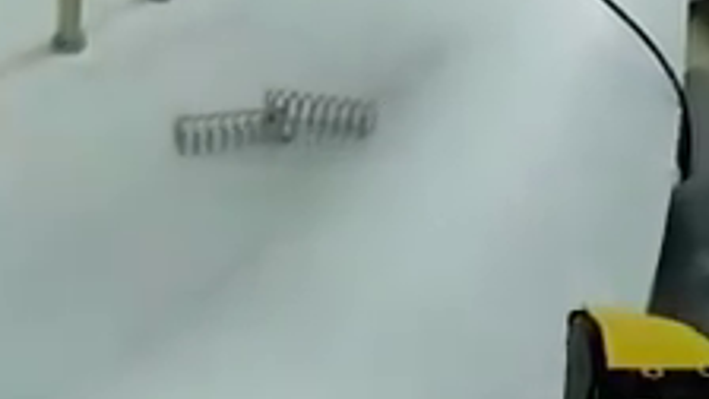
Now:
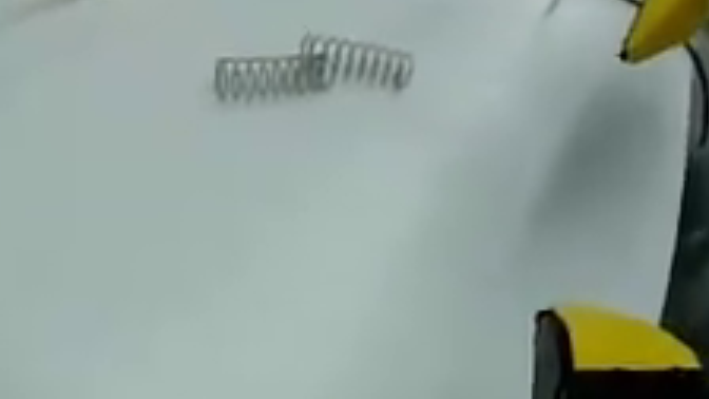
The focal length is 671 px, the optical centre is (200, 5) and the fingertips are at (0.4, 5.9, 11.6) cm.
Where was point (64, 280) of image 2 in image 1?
[23, 328]
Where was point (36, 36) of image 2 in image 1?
[7, 97]
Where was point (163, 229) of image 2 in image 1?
[119, 282]
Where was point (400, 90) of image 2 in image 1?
[364, 139]
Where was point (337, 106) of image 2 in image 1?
[301, 158]
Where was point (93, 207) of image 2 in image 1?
[53, 261]
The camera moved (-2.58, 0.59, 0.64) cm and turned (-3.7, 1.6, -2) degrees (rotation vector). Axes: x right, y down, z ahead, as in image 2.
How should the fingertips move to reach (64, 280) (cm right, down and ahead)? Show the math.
In image 1: (23, 328)
Lens distortion: too large to triangulate
Depth by eye ≈ 19.3 cm
Right of the camera ≈ -4.2 cm
Down from the camera ≈ 8.5 cm
Offset = (right, down, depth) − fingertips = (-4.2, 8.5, 19.3) − (0.4, 5.9, 11.6) = (-4.6, 2.6, 7.7) cm
Would closing now pinch that exact spot? no
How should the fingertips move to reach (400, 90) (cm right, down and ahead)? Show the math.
In image 1: (364, 139)
Lens distortion: small
With the camera's turn undone = (364, 139) rotated by (3.7, -1.6, 2) degrees = (339, 99)
Shift in x = 339 − 400 = -61 px
Pixels from centre = 339 − 200 = 139 px
Depth = (focal length × move right − pixels from centre × move ahead) ÷ shift = (671 × (-2.58) − 139 × 0.64) ÷ (-61) = (-1731.18 − 88.96) ÷ (-61) = -1820.14 ÷ (-61) = 29.8 cm
Right of the camera ≈ 9.2 cm
Down from the camera ≈ 3.9 cm
Offset = (right, down, depth) − fingertips = (9.2, 3.9, 29.8) − (0.4, 5.9, 11.6) = (8.8, -2.0, 18.2) cm
Would closing now pinch that exact spot? no
